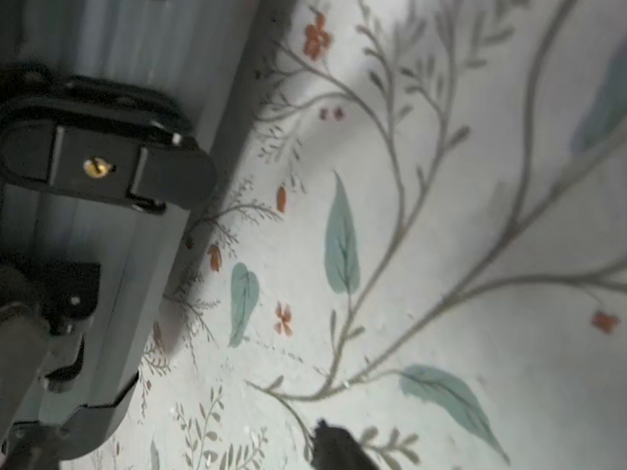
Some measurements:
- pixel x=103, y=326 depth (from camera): 6.4 inches
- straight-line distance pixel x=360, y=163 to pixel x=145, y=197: 2.4 inches
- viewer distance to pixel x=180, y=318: 9.7 inches
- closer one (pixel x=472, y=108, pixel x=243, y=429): pixel x=472, y=108
